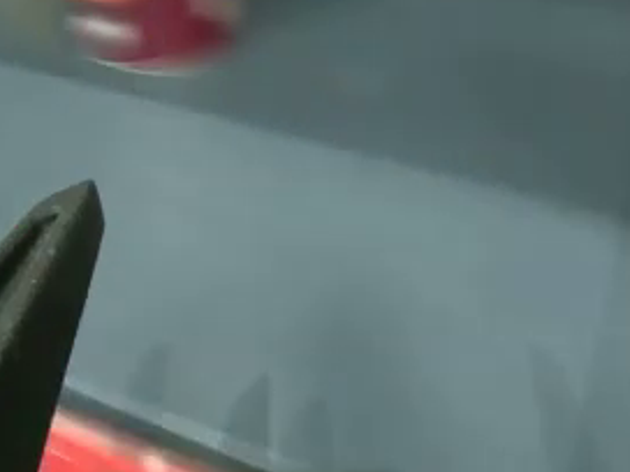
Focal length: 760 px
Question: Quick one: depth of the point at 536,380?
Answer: The point at 536,380 sits about 7.3 inches away.

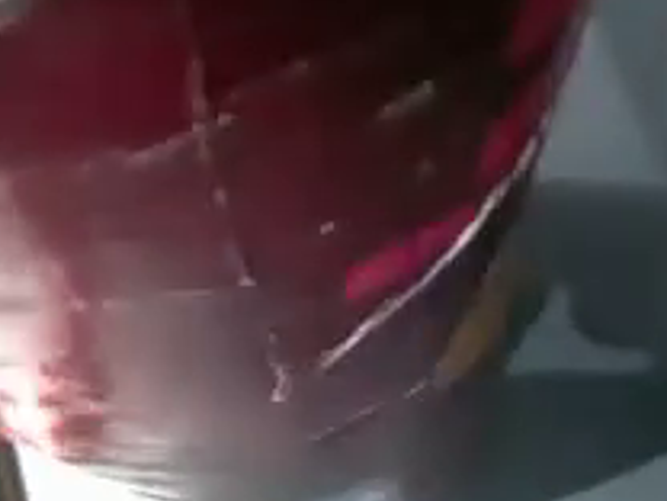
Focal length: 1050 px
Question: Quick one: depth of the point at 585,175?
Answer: The point at 585,175 sits about 7.5 inches away.

